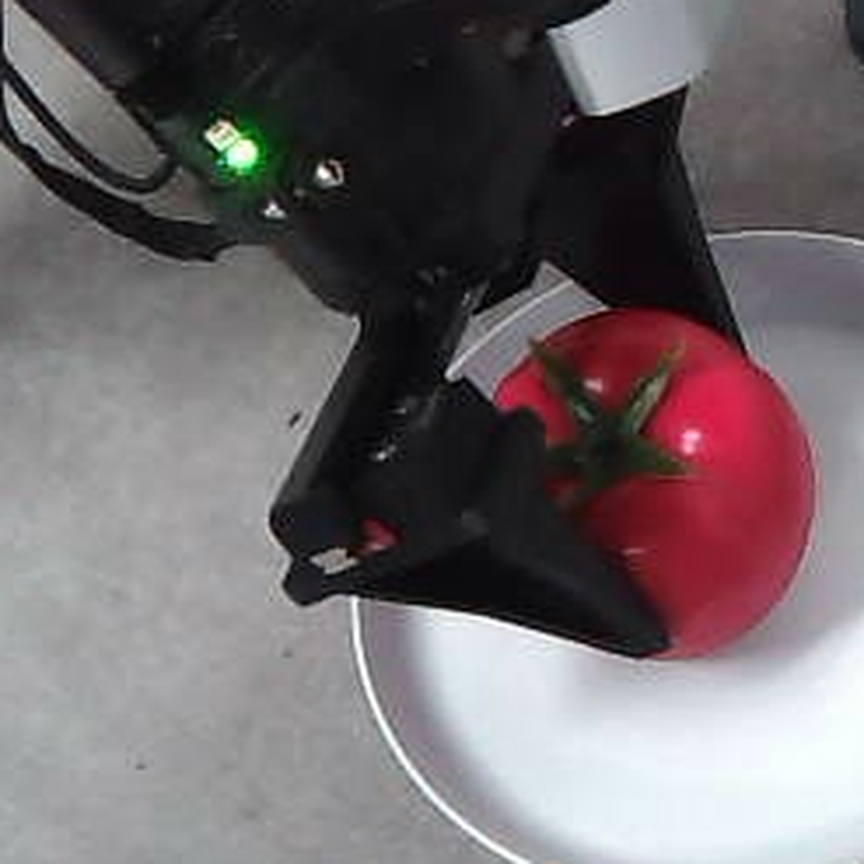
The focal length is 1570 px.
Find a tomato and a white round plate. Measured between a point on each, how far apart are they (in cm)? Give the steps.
Tomato: at (680, 445), depth ≈ 34.0 cm
White round plate: at (771, 771), depth ≈ 36.8 cm
Gap across the image ≈ 7.7 cm
Depth gap = 36.8 - 34.0 = 2.8 cm
Straight-line distance = √(gap across the image² + depth gap²) = √(7.7² + 2.8²) = 8.2 cm
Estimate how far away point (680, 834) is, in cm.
36.7
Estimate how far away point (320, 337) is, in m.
0.471
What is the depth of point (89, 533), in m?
0.465
